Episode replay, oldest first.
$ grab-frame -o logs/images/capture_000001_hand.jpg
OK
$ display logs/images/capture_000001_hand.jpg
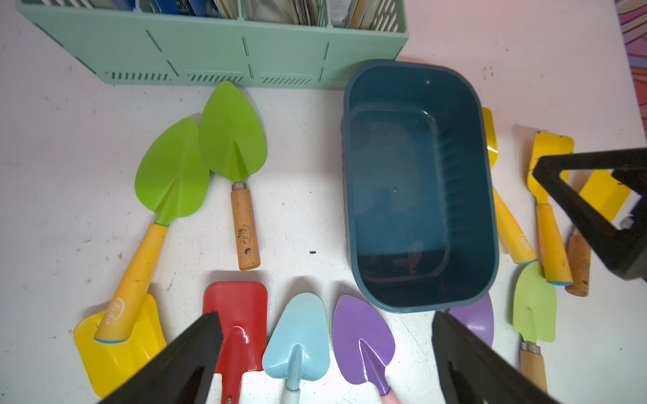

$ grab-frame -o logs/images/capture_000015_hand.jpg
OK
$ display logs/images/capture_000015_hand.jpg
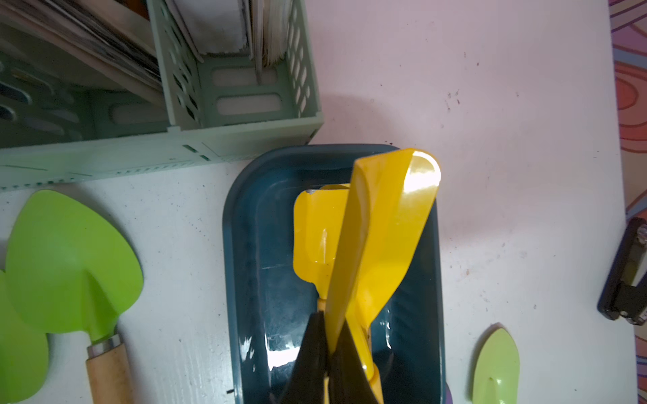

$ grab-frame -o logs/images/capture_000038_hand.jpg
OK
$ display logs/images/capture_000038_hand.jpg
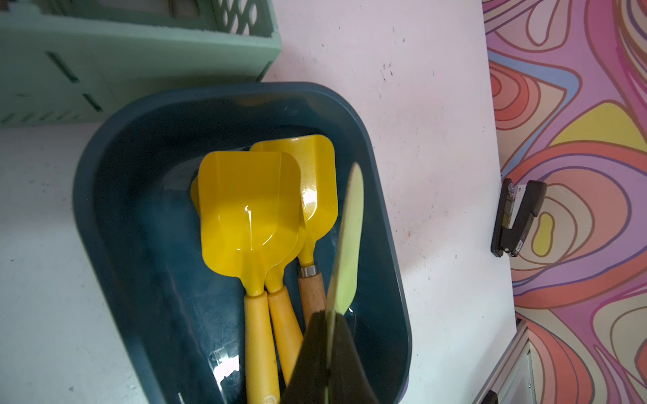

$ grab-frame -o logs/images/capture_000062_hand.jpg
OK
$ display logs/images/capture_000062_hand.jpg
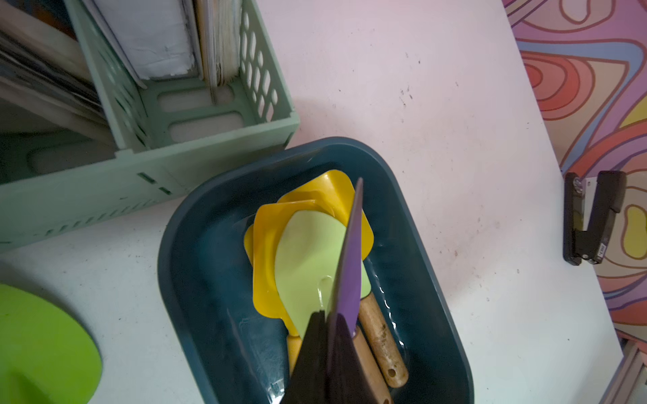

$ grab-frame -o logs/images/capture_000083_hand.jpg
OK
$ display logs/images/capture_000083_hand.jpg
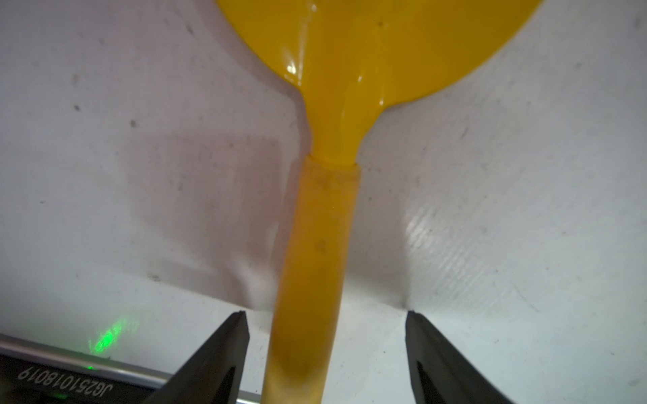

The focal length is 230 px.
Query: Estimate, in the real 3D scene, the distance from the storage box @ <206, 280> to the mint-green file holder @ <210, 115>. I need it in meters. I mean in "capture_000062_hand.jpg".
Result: 0.12 meters
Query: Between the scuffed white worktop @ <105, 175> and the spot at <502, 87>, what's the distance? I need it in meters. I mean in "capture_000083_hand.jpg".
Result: 0.13 meters
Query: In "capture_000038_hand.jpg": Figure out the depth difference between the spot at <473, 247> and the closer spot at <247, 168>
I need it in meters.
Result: 0.25 meters
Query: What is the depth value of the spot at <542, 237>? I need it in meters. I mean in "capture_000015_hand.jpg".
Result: 0.31 meters
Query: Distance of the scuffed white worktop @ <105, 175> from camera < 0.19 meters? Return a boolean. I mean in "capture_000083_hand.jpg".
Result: True
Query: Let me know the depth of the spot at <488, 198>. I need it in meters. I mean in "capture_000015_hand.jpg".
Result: 0.28 meters
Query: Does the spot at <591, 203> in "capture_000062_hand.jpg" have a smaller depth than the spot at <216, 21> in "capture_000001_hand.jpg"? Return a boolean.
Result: False
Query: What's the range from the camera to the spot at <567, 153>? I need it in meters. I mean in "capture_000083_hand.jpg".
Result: 0.07 meters
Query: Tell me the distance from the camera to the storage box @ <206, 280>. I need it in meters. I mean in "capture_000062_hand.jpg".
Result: 0.17 meters
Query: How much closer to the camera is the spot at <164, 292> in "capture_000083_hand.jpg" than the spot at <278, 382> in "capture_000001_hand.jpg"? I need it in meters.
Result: 0.15 meters
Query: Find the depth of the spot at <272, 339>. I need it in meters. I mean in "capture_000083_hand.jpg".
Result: 0.08 meters
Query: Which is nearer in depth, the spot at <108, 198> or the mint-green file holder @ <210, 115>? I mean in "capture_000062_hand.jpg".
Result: The spot at <108, 198>
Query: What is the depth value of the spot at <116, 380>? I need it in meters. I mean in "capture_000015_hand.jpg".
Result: 0.17 meters
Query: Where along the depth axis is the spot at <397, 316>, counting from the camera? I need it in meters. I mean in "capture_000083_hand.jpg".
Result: 0.11 meters
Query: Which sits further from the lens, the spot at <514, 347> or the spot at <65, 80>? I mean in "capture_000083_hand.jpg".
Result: The spot at <514, 347>
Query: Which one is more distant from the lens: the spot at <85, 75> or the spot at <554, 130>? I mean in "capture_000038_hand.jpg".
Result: The spot at <554, 130>
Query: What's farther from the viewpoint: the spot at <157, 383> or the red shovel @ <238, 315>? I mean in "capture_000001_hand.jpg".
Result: The red shovel @ <238, 315>
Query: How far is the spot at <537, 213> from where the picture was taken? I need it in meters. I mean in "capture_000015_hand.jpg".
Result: 0.31 meters
